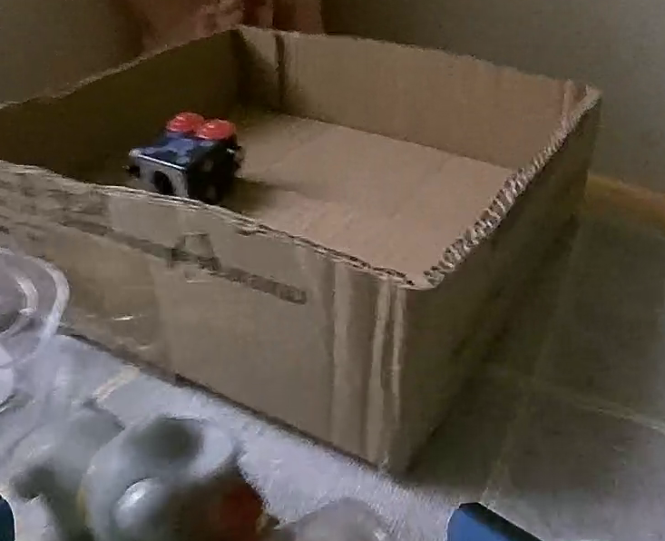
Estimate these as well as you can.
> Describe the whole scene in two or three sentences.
An open cardboard box with roughly cut edges sits on a grey tiled floor near a wall, with a small dark blue item topped by two red round parts inside it. In the foreground are blurry grey rounded shapes, a clear plastic-looking object at the left and a bit of blue at the bottom edge.
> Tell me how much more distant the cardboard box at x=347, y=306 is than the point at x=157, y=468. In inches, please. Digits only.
1.2
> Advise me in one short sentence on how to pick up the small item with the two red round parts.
Reach down from above the open side and grip its dark body gently by the sides, keeping clear of the cardboard walls.
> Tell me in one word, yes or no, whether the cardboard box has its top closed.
No
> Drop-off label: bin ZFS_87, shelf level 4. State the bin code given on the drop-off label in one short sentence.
The bin code is ZFS_87.
